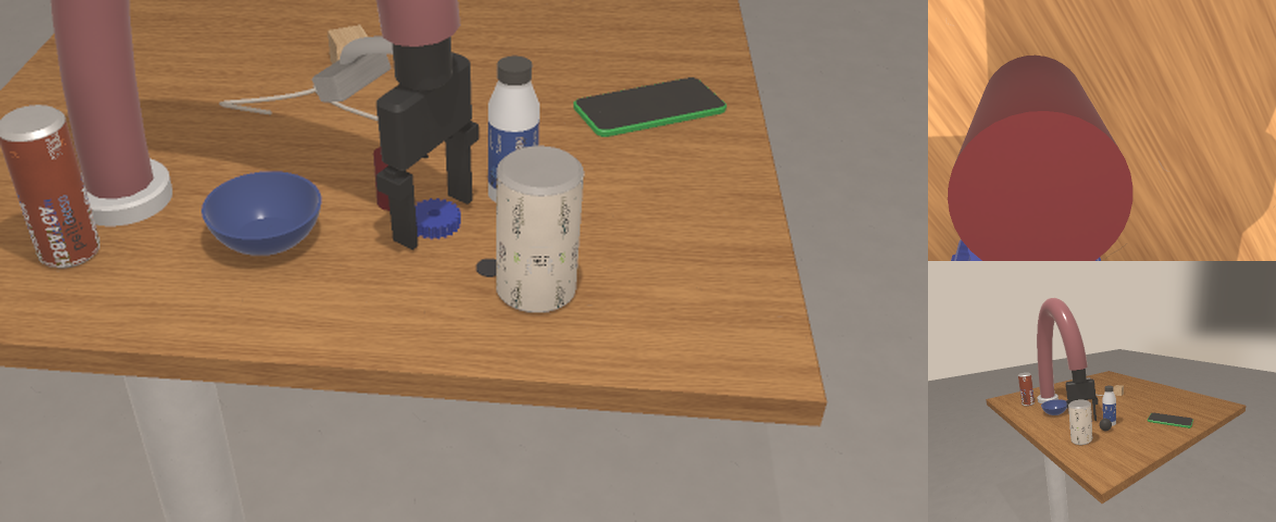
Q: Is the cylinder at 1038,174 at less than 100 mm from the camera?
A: yes
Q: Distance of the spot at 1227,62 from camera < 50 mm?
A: no
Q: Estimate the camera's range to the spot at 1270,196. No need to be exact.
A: 134 mm
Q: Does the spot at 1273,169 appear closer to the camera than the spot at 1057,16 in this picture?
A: no
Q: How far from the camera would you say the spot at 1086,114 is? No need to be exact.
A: 64 mm
